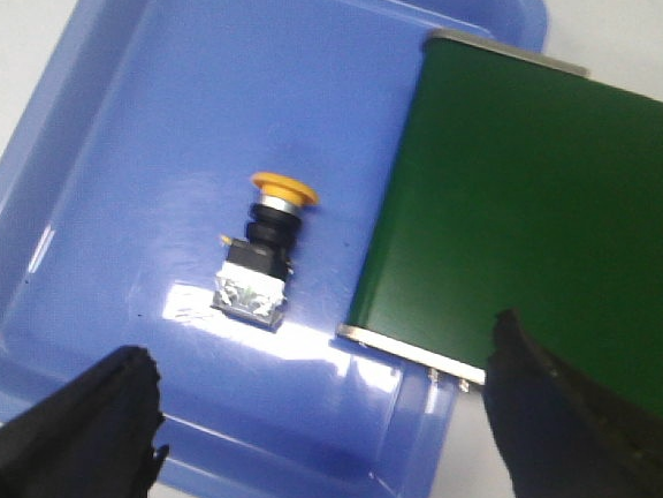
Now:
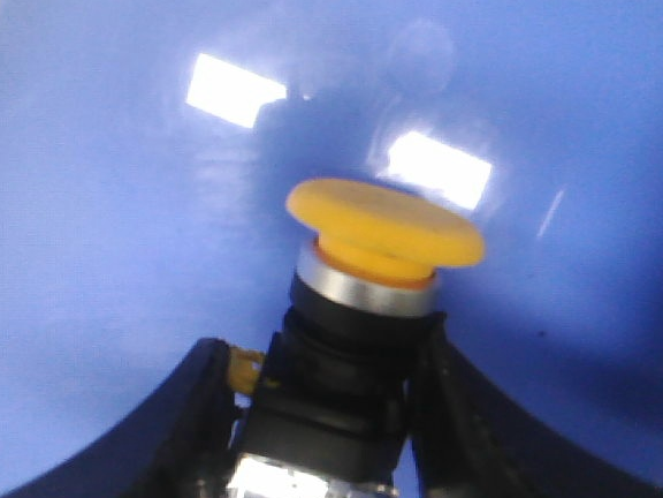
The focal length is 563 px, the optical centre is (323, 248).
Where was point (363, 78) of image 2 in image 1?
[259, 141]
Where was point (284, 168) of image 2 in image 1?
[227, 176]
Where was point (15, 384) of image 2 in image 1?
[92, 280]
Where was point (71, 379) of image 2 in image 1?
[121, 277]
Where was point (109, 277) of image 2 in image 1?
[145, 226]
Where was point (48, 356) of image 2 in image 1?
[111, 265]
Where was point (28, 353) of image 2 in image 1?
[101, 264]
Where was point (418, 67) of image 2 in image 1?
[281, 136]
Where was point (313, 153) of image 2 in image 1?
[239, 170]
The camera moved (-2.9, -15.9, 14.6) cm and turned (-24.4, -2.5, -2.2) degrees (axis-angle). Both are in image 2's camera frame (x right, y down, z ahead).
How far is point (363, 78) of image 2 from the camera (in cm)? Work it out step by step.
Same point in image 1: (259, 141)
Lens distortion: small
Corrected for the turn = (259, 141) rotated by (24.4, 2.5, 2.2) degrees = (284, -150)
Disparity in y = -150 − 78 = -228 px
Pixels from centre = -150 − 248 = -398 px
Depth = (focal length × move down − pixels from centre × move ahead) ÷ disparity = (563 × (-15.9) − (-398) × 14.6) ÷ (-228) = (-8951.7 − (-5810.8)) ÷ (-228) = -3140.9 ÷ (-228) = 13.8 cm
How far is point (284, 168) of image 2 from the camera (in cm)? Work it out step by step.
Same point in image 1: (227, 176)
Lens distortion: small
Corrected for the turn = (227, 176) rotated by (24.4, 2.5, 2.2) degrees = (247, -102)
Disparity in y = -102 − 168 = -270 px
Pixels from centre = -102 − 248 = -350 px
Depth = (focal length × move down − pixels from centre × move ahead) ÷ disparity = (563 × (-15.9) − (-350) × 14.6) ÷ (-270) = (-8951.7 − (-5110)) ÷ (-270) = -3841.7 ÷ (-270) = 14.2 cm
